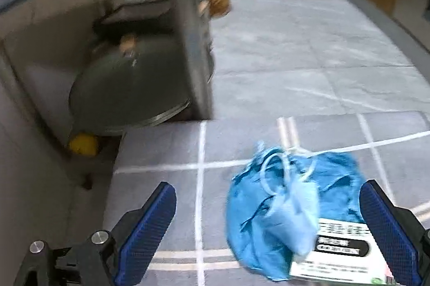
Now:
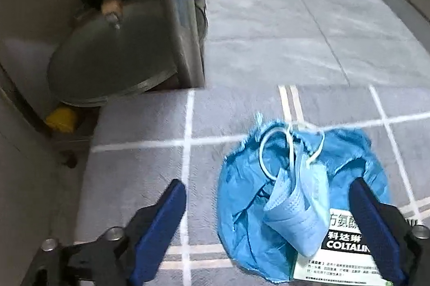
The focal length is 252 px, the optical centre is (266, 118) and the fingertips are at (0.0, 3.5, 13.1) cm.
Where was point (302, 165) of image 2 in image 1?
[295, 183]
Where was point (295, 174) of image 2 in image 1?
[290, 190]
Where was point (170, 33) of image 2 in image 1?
[183, 71]
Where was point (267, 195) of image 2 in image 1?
[268, 207]
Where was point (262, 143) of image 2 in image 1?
[263, 166]
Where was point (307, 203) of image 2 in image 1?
[300, 214]
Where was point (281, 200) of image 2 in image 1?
[279, 210]
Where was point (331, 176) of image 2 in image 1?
[322, 191]
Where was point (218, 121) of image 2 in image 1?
[226, 148]
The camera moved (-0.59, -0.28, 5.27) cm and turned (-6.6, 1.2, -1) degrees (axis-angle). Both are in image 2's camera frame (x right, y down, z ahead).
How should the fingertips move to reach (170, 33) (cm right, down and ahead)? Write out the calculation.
Same point in image 1: (183, 71)
Lens distortion: too large to triangulate
Estimated depth ~ 27.3 cm
Right of the camera ~ -11.4 cm
Down from the camera ~ -10.2 cm
Offset = (right, down, depth) - fingertips = (-11.4, -10.2, 27.3) - (0.0, 3.5, 13.1) = (-11.4, -13.7, 14.2) cm
Between the fingers? no
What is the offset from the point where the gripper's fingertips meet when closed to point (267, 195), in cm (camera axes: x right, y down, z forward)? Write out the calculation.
Same point in image 1: (268, 207)
Lens distortion: too large to triangulate
Estimated depth ~ 21.9 cm
Right of the camera ~ 0.2 cm
Down from the camera ~ 6.9 cm
Offset = (right, down, depth) - fingertips = (0.2, 6.9, 21.9) - (0.0, 3.5, 13.1) = (0.2, 3.4, 8.8) cm
Between the fingers? no
